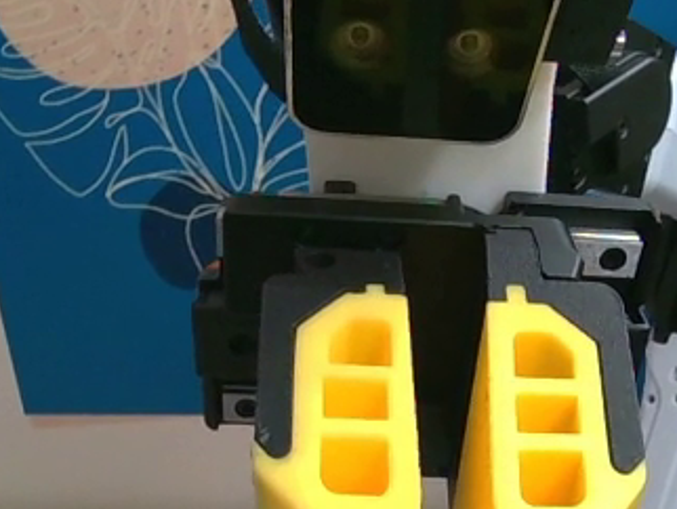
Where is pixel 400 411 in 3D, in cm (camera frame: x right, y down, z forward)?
(1.0, 2.5, 13.2)

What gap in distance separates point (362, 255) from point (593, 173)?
14.2 centimetres

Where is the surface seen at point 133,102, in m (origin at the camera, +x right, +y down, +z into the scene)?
(-0.174, -0.129, 0.741)

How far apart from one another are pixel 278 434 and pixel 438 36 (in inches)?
2.70

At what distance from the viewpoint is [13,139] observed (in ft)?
2.507

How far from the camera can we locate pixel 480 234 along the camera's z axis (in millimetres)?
165

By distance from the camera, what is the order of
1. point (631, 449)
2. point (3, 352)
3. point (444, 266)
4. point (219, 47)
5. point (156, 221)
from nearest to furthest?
point (631, 449)
point (444, 266)
point (219, 47)
point (156, 221)
point (3, 352)

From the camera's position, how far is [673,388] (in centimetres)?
45.2

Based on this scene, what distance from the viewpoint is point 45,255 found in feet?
2.617

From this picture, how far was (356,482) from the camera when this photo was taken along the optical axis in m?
0.130

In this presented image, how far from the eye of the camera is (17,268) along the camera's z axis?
80.5 cm

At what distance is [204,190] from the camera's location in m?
0.759

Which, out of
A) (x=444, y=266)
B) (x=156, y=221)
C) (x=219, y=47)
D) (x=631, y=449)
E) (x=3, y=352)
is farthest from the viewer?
(x=3, y=352)

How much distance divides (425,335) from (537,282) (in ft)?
0.098

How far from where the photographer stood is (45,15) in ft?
2.380

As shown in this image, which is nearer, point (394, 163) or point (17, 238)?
point (394, 163)

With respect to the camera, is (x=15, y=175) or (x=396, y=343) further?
(x=15, y=175)

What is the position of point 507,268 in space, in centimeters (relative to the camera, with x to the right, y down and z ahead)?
(3.3, 0.3, 15.7)

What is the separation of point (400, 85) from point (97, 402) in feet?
2.504

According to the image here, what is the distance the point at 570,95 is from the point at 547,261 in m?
0.114

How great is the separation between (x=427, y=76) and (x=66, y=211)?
689 mm

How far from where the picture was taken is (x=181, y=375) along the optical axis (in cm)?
82.2

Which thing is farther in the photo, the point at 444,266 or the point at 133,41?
the point at 133,41
